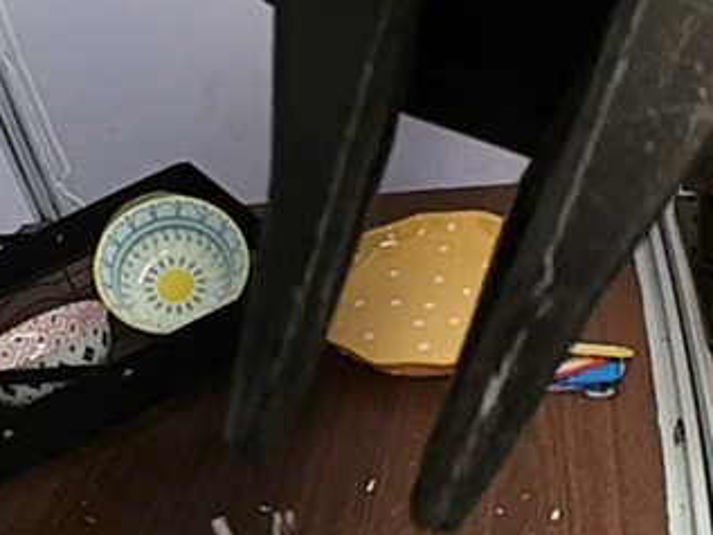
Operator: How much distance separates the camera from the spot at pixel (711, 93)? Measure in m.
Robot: 0.082
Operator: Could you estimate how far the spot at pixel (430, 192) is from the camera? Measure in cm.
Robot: 76.2
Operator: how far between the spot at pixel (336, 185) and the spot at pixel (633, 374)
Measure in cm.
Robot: 45.9
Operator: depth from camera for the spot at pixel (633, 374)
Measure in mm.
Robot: 494
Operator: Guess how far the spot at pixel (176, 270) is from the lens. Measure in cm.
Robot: 62.0
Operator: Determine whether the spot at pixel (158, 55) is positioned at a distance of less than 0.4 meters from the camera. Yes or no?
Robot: No
